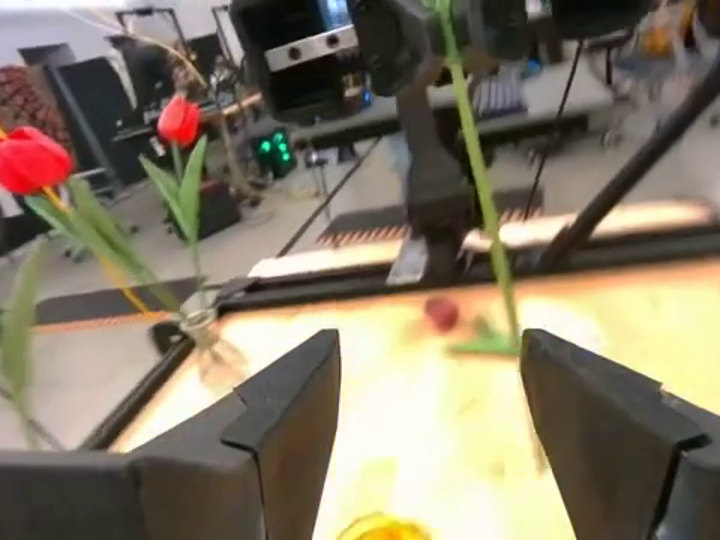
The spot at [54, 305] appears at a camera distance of 385 centimeters.
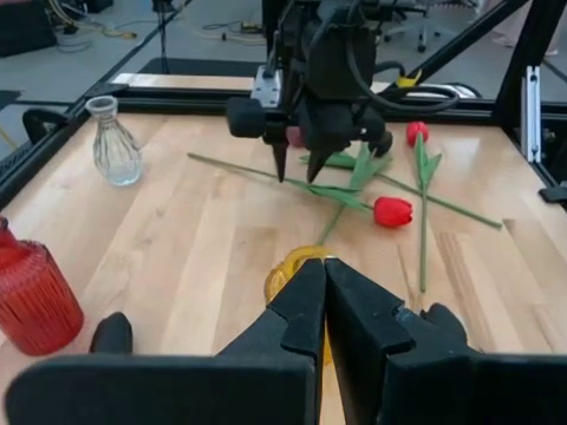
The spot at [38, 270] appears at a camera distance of 30 centimeters.
